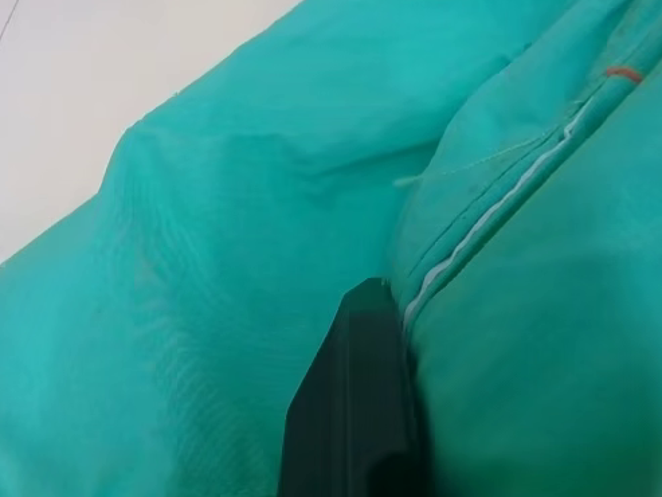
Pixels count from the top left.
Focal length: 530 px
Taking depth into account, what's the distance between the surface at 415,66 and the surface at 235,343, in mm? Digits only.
77
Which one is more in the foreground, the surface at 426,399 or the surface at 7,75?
surface at 426,399
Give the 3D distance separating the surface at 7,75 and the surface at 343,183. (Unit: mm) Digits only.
177
